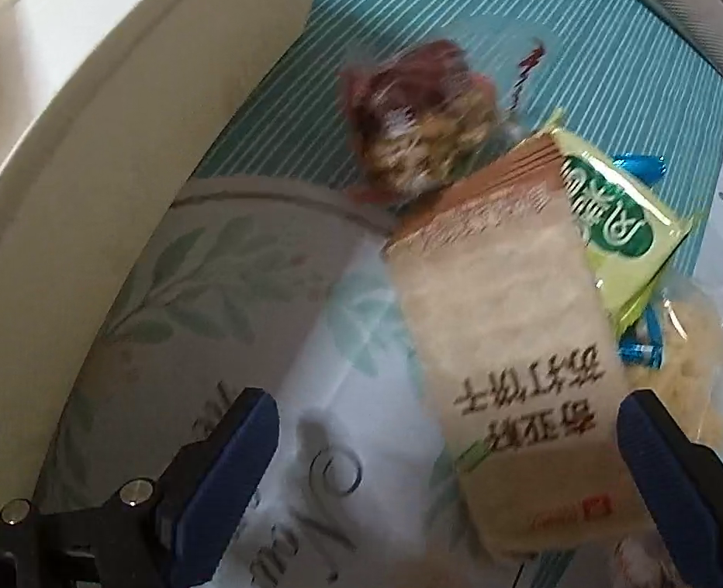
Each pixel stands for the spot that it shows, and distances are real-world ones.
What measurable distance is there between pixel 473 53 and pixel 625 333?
0.12 meters

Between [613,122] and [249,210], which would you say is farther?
[613,122]

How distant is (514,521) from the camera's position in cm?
12.4

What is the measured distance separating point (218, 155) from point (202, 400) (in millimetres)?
75

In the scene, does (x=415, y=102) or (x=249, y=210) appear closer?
(x=415, y=102)

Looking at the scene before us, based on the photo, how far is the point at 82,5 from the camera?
0.462ft

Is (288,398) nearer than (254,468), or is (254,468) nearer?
(254,468)

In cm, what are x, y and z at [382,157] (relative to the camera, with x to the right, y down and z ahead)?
(0.5, -3.7, 12.6)

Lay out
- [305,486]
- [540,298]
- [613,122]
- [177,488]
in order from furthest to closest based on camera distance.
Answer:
[613,122] → [305,486] → [540,298] → [177,488]

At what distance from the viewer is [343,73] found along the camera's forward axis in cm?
15.6

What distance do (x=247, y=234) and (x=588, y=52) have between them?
16.7 centimetres

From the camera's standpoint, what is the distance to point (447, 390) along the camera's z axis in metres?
0.13

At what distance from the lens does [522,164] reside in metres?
0.12

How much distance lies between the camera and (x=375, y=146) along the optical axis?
0.12m

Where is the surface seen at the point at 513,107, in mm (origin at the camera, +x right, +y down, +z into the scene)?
(57, -71, 166)

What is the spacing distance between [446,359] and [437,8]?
0.455 ft

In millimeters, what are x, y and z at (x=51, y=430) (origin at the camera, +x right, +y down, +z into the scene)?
(-96, 42, 120)

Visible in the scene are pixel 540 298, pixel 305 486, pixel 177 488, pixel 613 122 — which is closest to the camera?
pixel 177 488

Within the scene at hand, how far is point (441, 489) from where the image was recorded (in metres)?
0.14

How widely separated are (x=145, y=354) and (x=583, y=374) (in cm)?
12.2

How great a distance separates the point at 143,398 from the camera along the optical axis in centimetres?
13.0

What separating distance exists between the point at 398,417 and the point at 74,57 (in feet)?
0.56

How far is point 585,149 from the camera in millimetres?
117
